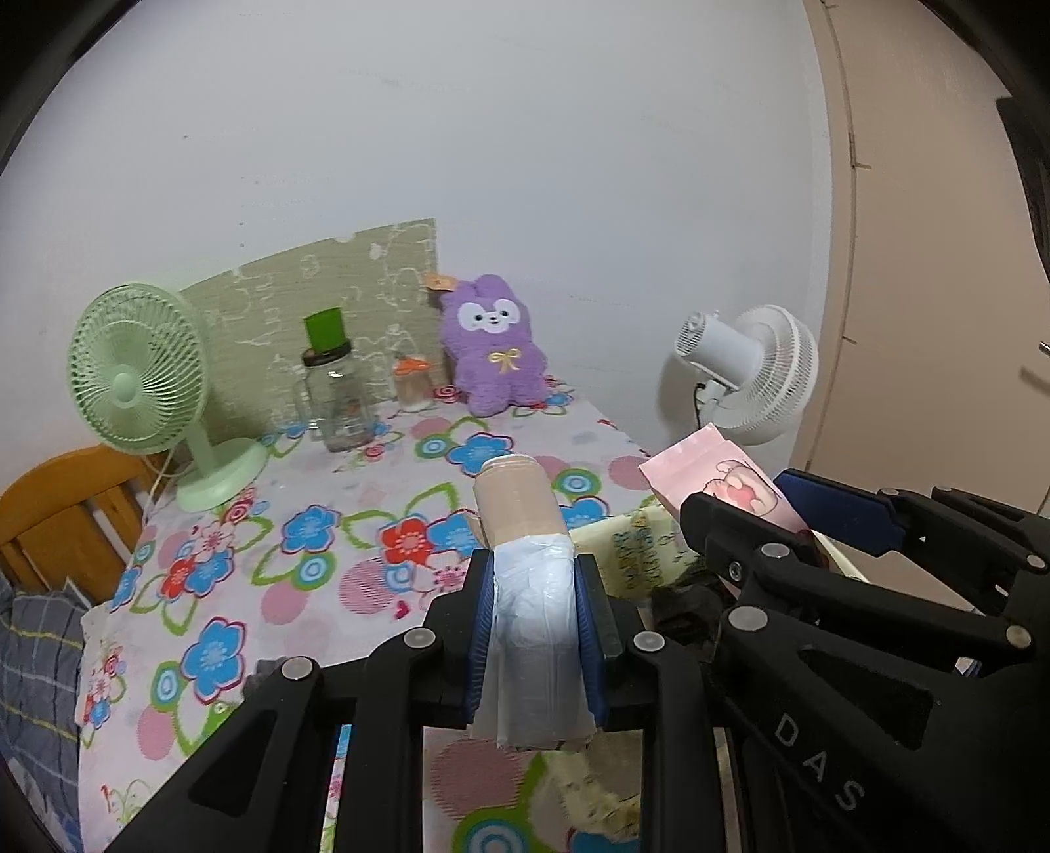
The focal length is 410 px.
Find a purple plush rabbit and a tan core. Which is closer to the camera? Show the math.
Purple plush rabbit: pixel (496, 348), depth ≈ 55.2 cm
Tan core: pixel (525, 525), depth ≈ 12.1 cm
Depths: 12.1 < 55.2
Answer: tan core
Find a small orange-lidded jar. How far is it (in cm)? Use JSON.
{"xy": [412, 384], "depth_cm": 57.8}
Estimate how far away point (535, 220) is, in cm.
59.0
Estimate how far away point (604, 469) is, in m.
0.448
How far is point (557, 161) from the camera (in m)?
0.542
